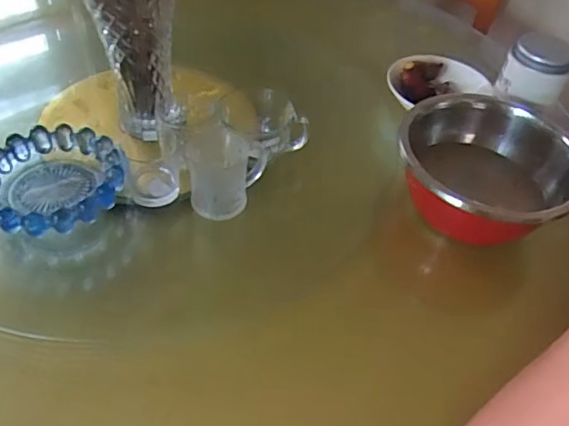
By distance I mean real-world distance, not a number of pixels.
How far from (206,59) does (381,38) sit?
44.8cm

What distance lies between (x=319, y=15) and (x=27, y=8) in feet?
5.23

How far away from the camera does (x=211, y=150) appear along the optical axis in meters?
0.70

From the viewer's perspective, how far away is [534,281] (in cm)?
80.7

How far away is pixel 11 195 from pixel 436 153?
0.60m

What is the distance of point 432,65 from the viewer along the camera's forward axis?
884mm

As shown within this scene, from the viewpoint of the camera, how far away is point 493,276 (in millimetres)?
796

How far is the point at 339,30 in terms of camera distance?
3.998ft

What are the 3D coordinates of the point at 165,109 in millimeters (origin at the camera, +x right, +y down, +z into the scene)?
(-172, -151, 751)

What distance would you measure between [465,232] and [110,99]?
603 mm

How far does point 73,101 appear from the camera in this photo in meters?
0.85

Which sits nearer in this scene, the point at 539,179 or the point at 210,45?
the point at 539,179

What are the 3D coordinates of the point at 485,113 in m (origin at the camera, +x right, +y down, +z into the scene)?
(0.303, -0.151, 0.770)

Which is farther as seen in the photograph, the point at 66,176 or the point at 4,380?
the point at 66,176

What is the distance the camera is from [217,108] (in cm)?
74.1

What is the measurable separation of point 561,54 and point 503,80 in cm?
75.1

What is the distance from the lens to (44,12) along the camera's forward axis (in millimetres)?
2222

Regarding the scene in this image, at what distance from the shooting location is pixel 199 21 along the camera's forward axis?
47.54 inches

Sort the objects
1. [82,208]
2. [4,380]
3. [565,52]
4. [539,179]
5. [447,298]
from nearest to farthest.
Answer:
1. [4,380]
2. [82,208]
3. [539,179]
4. [447,298]
5. [565,52]

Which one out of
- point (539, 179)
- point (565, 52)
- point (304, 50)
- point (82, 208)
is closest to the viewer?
point (82, 208)

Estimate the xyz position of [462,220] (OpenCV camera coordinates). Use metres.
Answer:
(0.241, 0.010, 0.690)

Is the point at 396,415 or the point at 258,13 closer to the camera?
the point at 396,415

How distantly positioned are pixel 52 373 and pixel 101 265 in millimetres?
167
